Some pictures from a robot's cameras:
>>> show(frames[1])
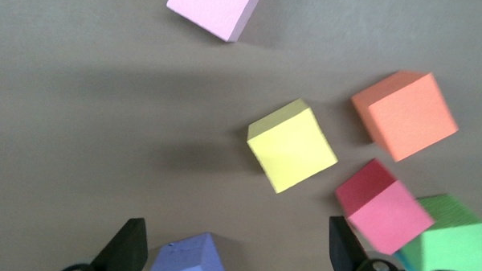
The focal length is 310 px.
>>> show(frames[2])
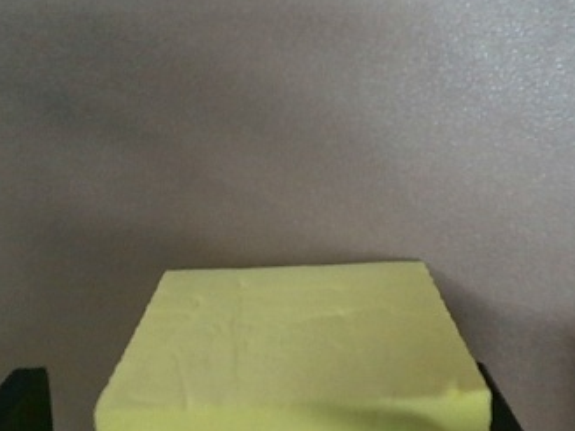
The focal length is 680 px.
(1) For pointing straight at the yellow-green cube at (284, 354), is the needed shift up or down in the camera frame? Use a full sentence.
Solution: To point right at the yellow-green cube at (284, 354), the image-frame shift for the gripper is up.
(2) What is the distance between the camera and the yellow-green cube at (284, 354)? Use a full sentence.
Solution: The distance between the lens and the yellow-green cube at (284, 354) is 12.2 cm.
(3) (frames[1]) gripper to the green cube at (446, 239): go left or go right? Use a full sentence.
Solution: Relative to the gripper, the green cube at (446, 239) is on the right.
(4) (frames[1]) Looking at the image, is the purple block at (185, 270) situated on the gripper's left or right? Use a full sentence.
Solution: The side of the gripper that the purple block at (185, 270) is on is the left.
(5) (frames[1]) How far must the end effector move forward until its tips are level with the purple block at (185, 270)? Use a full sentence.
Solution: The purple block at (185, 270) lies ahead of the gripper tips, along the gripper axis, by 13.7 cm.
